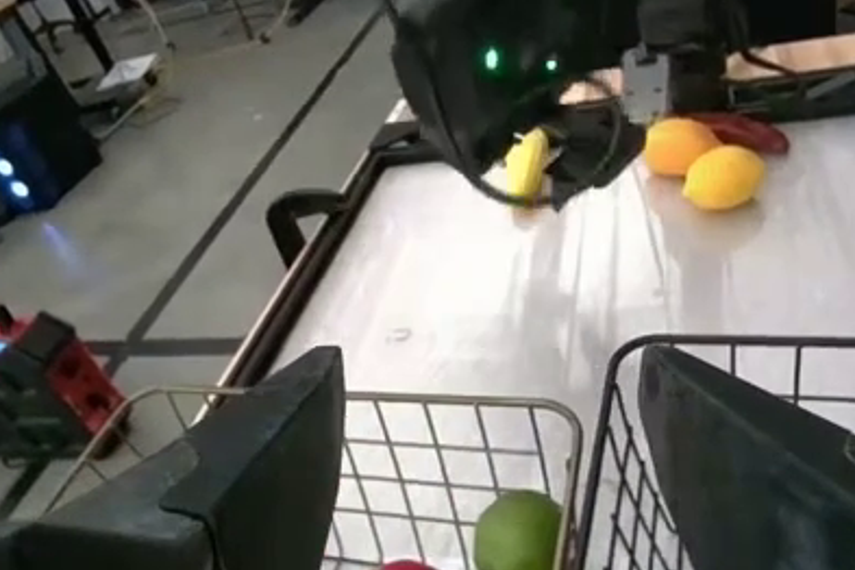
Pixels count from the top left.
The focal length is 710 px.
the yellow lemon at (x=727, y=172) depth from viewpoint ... 59.2 cm
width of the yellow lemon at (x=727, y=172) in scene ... 5.9 cm
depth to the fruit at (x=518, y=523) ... 34.5 cm
